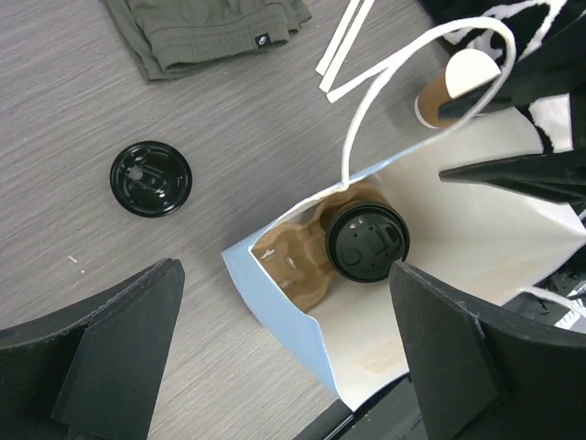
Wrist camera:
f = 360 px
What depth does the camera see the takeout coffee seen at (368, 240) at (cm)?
I'd estimate 38.6 centimetres.
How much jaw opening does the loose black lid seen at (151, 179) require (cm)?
That'd be about 8.8 centimetres.
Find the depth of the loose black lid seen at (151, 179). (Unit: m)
About 0.427 metres.
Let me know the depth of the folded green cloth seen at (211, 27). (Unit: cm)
That's 43.8 centimetres.
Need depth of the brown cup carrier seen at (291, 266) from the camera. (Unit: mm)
The brown cup carrier seen at (291, 266) sits about 465 millimetres away.
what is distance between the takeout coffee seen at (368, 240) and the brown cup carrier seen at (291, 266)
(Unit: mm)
Around 120 millimetres.
